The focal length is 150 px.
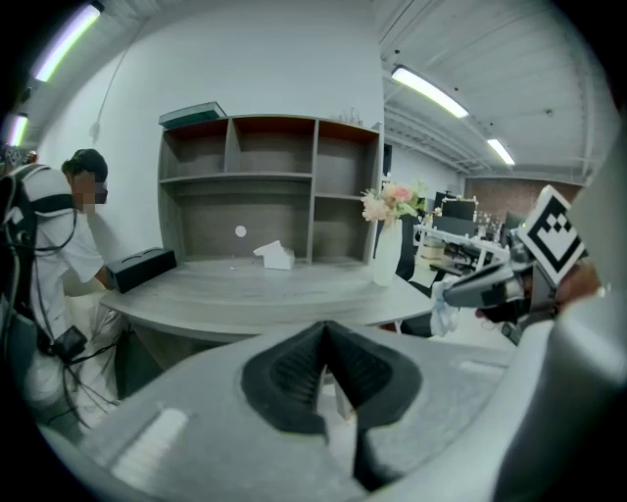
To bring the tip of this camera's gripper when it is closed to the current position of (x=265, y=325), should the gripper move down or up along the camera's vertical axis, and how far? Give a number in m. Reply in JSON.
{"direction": "down", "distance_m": 0.098}

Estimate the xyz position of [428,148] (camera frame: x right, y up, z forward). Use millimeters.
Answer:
(2691, 2460, 2687)

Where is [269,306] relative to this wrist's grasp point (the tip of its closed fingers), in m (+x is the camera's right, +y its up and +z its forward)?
(-0.121, -0.081, 0.216)

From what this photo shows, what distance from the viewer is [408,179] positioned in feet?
10.281

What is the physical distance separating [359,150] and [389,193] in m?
0.391

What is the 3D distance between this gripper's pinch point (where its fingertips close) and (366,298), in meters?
0.303

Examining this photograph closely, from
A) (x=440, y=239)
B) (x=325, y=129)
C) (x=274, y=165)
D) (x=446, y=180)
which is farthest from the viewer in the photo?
(x=446, y=180)

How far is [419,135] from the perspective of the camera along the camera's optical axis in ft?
7.765

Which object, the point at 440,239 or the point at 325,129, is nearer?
the point at 325,129

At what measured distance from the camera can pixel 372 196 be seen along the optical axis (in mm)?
342

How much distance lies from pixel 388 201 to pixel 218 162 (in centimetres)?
66.0

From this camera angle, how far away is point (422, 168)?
309.7 cm

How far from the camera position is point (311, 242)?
543 millimetres

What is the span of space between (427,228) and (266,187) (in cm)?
265.6

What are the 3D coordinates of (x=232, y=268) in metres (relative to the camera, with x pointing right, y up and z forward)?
(-0.316, -0.070, 0.502)

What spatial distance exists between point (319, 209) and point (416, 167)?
13.071ft

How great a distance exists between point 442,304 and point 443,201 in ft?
8.960

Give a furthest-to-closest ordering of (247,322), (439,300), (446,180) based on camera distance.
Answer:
(446,180) → (247,322) → (439,300)

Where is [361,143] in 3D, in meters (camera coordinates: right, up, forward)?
(0.196, 0.474, 0.566)

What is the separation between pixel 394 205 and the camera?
1.101ft

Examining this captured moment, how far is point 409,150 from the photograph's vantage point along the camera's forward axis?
115.34 inches

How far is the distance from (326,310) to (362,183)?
55.1 centimetres

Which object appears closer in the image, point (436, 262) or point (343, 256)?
point (343, 256)

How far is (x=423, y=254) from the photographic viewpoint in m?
2.400

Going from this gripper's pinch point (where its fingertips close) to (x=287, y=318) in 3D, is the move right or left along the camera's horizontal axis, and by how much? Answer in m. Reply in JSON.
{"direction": "left", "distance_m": 0.073}

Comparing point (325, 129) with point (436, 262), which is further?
point (436, 262)

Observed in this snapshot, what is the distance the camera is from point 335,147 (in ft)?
1.852
